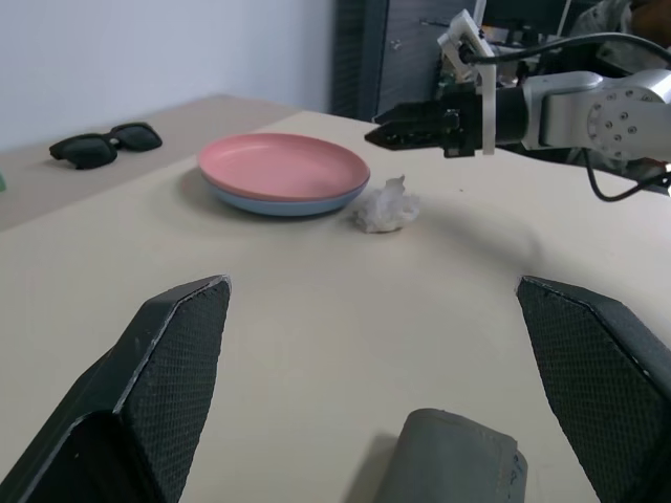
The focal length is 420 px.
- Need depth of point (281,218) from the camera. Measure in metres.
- 0.433 metres.
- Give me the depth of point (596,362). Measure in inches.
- 2.8 inches.
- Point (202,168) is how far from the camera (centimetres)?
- 43.9 centimetres.
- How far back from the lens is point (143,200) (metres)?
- 0.448 metres.
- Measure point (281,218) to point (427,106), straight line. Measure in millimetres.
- 178 millimetres.
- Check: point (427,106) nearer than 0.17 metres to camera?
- No.
